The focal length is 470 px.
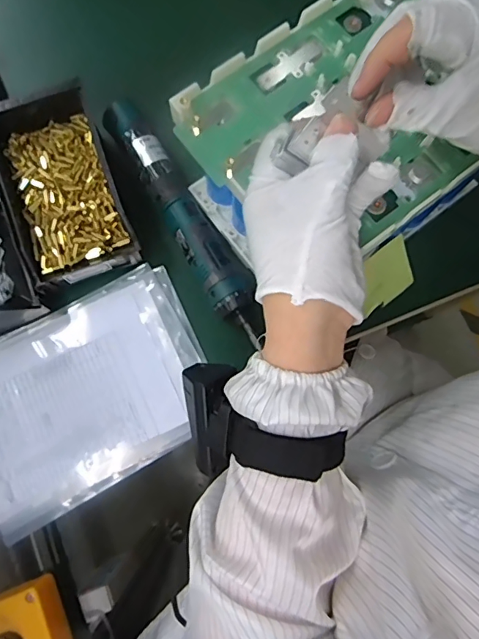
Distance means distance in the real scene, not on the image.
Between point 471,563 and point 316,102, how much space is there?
31.5 cm

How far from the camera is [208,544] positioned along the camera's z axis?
0.925 feet

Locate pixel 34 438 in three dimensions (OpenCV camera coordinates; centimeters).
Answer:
(-19.4, 11.2, 44.2)

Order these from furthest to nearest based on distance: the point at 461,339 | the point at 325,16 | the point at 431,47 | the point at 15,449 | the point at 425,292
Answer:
the point at 461,339
the point at 425,292
the point at 15,449
the point at 325,16
the point at 431,47

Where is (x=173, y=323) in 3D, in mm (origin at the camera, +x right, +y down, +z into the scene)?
(-66, 4, 467)

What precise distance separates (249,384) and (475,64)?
202 mm

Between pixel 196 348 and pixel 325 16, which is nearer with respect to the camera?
pixel 325 16

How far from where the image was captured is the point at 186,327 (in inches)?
18.31

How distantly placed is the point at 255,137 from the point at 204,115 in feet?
0.140

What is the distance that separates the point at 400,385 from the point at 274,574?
313 mm

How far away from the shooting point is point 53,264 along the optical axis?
43.5 cm

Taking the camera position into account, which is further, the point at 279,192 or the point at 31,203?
the point at 31,203

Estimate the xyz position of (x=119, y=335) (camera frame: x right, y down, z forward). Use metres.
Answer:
(-0.120, 0.016, 0.466)

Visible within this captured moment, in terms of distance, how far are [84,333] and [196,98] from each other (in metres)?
0.247

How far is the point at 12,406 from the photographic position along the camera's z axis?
447 millimetres

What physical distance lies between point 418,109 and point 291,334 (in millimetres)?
139

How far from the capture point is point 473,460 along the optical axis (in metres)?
0.298

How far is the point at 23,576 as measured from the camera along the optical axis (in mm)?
426

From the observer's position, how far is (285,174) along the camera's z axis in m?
0.274

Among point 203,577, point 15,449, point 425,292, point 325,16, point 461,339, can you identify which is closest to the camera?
point 203,577

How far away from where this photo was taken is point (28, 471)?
17.17 inches

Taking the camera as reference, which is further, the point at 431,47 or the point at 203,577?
the point at 203,577

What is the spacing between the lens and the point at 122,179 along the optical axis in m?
0.498
